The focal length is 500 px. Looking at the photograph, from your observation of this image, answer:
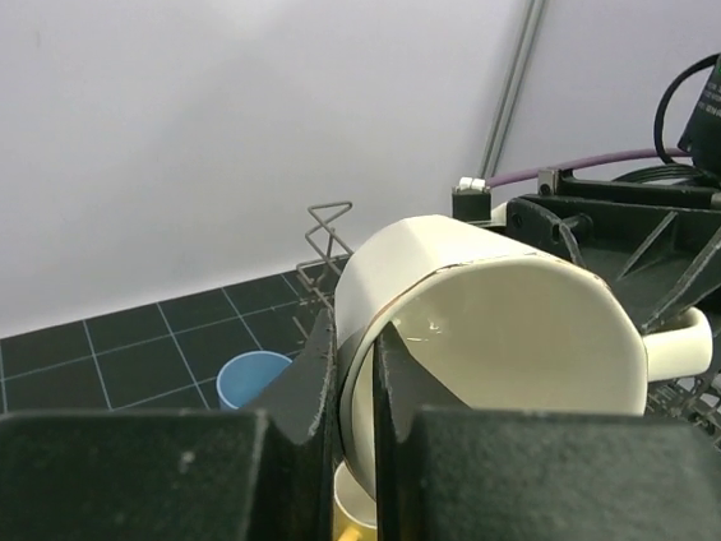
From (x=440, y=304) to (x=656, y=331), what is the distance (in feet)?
0.238

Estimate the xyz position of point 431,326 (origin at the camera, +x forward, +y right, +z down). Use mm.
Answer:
(185, 26, 20)

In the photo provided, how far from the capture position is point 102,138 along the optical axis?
0.638 metres

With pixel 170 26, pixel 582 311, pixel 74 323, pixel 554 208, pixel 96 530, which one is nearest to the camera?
pixel 96 530

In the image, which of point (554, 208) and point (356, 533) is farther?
point (356, 533)

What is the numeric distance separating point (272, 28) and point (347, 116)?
0.632 ft

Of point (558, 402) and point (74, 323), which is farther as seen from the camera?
point (74, 323)

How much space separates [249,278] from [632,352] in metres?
0.788

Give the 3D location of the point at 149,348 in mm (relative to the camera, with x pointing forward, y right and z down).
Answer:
(704, -295, 110)

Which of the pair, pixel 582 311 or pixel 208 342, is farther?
pixel 208 342

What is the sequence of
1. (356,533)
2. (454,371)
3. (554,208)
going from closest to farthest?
1. (454,371)
2. (554,208)
3. (356,533)

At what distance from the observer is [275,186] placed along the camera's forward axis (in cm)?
82.1

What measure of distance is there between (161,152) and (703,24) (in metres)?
0.806

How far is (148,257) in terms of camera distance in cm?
75.7

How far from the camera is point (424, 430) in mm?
41

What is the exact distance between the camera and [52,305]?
711 mm

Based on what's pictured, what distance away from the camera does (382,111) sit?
0.867m

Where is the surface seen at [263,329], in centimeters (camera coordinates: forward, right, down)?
(76.9, -14.8, 9.1)

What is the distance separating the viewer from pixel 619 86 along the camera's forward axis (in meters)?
0.837

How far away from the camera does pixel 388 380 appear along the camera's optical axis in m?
0.095

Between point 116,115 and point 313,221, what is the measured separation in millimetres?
368

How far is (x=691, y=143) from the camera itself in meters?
0.250

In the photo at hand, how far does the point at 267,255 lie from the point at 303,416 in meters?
0.822
